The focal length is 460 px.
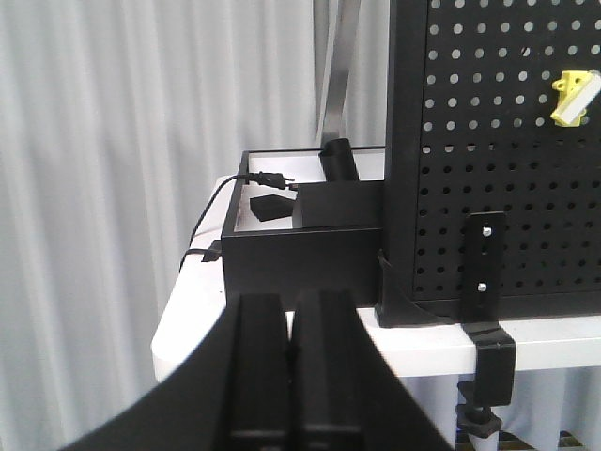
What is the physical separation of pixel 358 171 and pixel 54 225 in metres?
0.77

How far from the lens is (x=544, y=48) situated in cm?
31.5

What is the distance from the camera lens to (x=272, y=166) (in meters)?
0.75

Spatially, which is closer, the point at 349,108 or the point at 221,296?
the point at 221,296

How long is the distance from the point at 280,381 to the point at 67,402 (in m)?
1.35

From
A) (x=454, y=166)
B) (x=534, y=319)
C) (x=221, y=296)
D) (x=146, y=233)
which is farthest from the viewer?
(x=146, y=233)

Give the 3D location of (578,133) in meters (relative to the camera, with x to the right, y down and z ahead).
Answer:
(0.206, -0.050, 0.333)

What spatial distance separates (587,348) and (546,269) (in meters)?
0.07

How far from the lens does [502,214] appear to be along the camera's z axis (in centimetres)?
34.7

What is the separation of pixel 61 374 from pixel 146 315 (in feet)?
0.83

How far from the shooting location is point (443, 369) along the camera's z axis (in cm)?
35.0

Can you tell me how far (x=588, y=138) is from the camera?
13.16 inches

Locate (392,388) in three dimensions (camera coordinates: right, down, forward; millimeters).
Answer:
(17, 30, 76)

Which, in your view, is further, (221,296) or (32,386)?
(32,386)

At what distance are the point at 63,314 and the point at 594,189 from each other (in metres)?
1.16

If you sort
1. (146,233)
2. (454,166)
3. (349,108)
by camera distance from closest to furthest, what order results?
(454,166) < (349,108) < (146,233)

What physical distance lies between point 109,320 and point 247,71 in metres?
0.69

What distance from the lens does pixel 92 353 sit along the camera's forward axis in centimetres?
122.4

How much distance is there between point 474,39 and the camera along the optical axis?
1.026 feet

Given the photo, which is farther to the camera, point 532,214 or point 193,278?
point 193,278

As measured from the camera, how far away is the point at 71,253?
1.14 m

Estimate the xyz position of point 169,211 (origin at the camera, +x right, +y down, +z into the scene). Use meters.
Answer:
(-0.284, 0.018, 1.091)

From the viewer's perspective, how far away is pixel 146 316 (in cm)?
118.9
